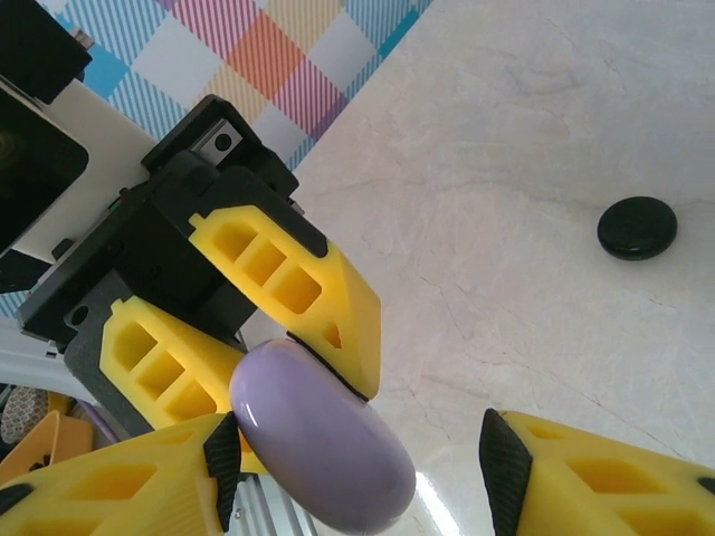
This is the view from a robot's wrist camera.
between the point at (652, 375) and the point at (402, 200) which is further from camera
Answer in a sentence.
Of the point at (652, 375) and the point at (402, 200), the one with the larger depth is the point at (402, 200).
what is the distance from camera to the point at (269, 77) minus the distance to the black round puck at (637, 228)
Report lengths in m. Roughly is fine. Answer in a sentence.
Along the optical axis, the point at (269, 77) is offset behind the black round puck at (637, 228) by 0.35 m.
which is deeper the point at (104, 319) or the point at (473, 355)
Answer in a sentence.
In this photo, of the point at (104, 319) and the point at (473, 355), the more distant one is the point at (473, 355).
